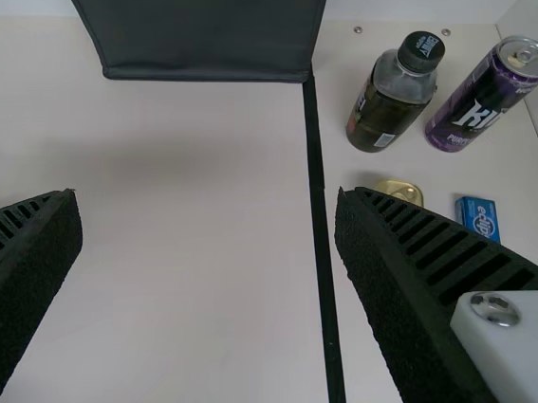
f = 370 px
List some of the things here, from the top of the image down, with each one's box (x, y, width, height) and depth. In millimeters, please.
dark plastic bottle: [346, 31, 99, 122], 382 mm
purple beverage can: [425, 36, 113, 116], 361 mm
gold tin can: [375, 179, 48, 28], 435 mm

